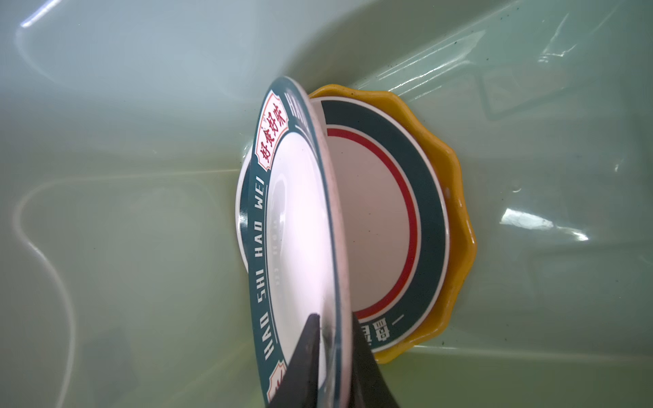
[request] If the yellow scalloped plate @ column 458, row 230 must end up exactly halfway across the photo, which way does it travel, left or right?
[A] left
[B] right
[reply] A
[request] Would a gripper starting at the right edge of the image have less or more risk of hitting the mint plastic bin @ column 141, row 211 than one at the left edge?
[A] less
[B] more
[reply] A
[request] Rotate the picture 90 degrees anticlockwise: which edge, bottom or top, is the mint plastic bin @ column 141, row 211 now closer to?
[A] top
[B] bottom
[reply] B
